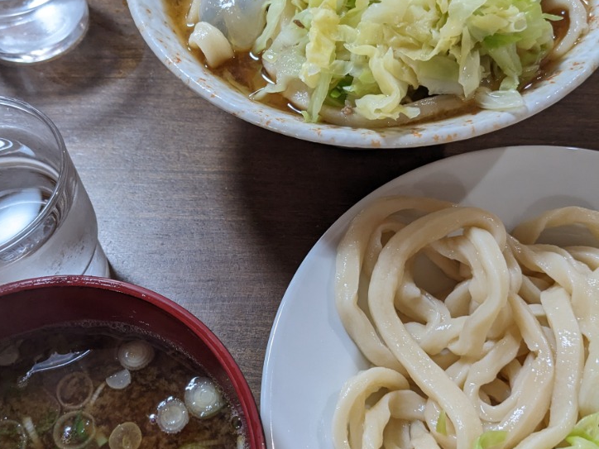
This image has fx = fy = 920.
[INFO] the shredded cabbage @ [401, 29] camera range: 34 cm
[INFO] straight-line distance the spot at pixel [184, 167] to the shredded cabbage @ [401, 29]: 10 cm
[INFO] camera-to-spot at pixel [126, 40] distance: 40 cm
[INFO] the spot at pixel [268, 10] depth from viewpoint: 38 cm
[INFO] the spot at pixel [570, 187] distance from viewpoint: 33 cm
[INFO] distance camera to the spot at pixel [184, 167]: 37 cm
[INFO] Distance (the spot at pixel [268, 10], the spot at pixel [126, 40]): 7 cm
